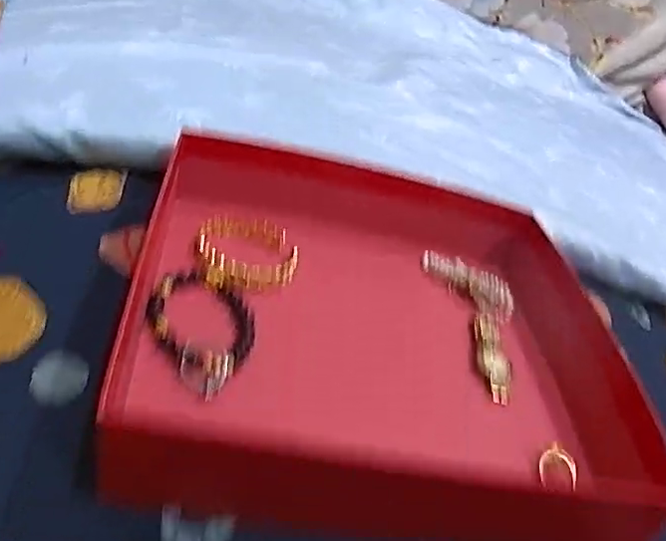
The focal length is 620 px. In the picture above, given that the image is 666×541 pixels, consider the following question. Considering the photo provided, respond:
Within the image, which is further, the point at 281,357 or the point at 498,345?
the point at 498,345

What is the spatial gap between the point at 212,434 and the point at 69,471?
70 mm

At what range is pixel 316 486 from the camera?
0.192 metres

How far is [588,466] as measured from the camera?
29.0cm

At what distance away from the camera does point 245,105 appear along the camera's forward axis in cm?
47.0

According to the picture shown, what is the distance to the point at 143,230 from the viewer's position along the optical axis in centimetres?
34.4

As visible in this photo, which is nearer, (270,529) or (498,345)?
(270,529)

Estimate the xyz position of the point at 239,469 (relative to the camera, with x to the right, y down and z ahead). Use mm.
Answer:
(-29, 63, 184)

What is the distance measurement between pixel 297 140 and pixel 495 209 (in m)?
0.144

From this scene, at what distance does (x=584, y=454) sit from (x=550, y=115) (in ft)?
2.221

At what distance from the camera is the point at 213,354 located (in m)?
0.273

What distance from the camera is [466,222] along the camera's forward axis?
414 mm

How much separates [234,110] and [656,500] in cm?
37.7

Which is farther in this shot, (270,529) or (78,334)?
(78,334)

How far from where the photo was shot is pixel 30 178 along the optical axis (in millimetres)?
373

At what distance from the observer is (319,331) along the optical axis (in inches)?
12.32

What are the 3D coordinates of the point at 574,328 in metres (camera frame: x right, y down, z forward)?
(0.142, 0.026, 0.340)
